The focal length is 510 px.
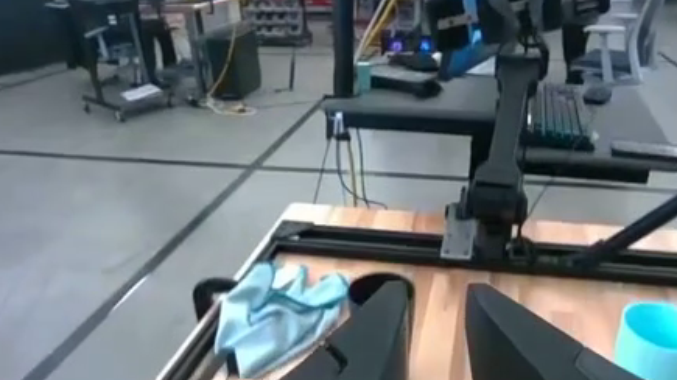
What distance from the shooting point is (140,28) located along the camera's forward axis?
14.163ft

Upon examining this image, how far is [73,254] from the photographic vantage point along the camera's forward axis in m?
2.456

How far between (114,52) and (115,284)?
276.9 cm

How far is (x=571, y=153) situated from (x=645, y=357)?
54.9 centimetres

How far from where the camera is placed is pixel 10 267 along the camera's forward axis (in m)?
2.409

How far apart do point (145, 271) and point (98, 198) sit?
0.888 metres

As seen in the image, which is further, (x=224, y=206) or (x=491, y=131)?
(x=224, y=206)

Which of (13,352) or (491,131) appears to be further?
(13,352)

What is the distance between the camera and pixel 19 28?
4.849 m

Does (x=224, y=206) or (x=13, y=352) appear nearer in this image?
(x=13, y=352)

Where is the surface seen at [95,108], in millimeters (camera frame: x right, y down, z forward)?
(-1972, -663, 4385)

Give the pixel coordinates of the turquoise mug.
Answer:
[663, 349]

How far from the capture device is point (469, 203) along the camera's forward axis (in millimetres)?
735

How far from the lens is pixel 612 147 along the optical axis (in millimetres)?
940

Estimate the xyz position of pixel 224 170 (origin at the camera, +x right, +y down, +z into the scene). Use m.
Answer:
(-0.676, -0.113, 3.151)

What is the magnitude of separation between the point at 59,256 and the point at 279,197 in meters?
1.057

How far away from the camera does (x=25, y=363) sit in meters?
1.846

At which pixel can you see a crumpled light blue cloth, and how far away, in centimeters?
(279, 316), 66.4 centimeters

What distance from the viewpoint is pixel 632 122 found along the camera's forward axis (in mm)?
1023
